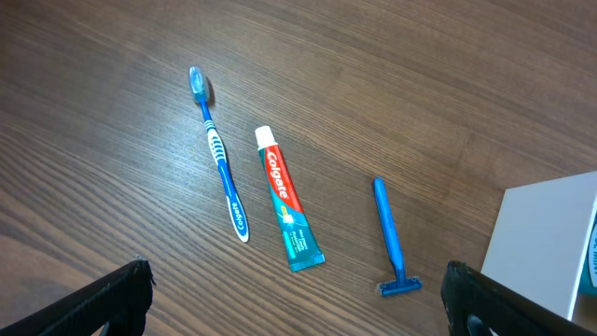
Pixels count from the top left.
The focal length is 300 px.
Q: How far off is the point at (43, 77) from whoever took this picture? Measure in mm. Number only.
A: 321
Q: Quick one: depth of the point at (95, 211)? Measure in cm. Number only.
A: 29.3
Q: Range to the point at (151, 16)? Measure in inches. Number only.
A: 13.7
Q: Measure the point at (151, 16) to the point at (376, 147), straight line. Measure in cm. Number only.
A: 29.8
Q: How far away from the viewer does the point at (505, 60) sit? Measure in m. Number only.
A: 0.368
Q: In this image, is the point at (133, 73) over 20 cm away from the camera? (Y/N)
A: Y.
